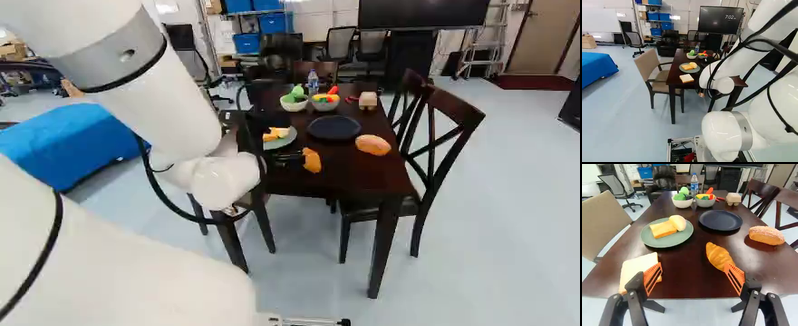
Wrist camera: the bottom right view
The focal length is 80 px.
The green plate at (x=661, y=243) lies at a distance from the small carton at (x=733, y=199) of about 654 millimeters.
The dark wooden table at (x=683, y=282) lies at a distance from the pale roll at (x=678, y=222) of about 272 millimeters.
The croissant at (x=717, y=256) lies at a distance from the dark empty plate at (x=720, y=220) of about 325 millimeters.
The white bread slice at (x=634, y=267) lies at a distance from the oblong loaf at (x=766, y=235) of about 515 millimeters.
